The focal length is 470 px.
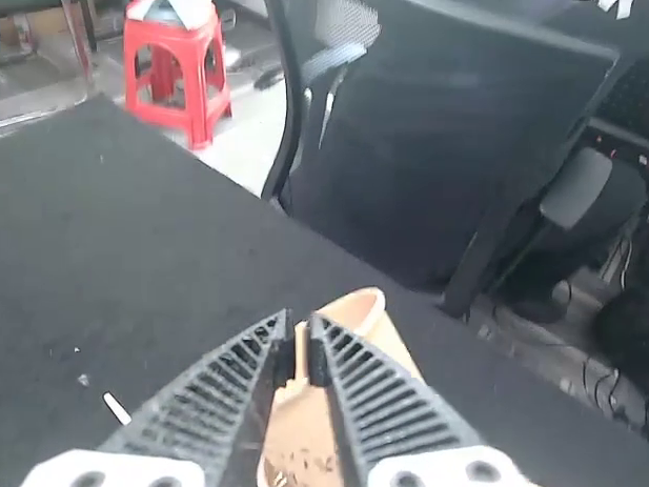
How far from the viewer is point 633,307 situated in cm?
107.4

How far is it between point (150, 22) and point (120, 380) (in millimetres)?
1259

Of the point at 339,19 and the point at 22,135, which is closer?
the point at 22,135

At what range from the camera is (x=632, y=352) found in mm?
1056

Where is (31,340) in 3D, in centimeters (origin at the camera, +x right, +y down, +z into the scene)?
(-21.8, 7.2, 35.9)

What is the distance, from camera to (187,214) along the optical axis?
45.4cm

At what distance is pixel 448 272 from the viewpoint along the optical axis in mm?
724

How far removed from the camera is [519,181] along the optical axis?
59.1 centimetres

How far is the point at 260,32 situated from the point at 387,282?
186.3 cm

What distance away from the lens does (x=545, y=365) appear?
1089mm

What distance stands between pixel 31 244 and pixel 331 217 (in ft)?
1.501

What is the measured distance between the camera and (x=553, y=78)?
19.80 inches

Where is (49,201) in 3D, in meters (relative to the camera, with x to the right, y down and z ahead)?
(-0.254, -0.039, 0.448)

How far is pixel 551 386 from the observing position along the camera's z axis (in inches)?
15.02

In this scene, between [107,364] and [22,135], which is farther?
[22,135]

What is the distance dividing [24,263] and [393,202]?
1.543 feet

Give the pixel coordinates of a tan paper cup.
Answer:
[352,311]

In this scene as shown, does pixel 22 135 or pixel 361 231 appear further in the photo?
pixel 361 231
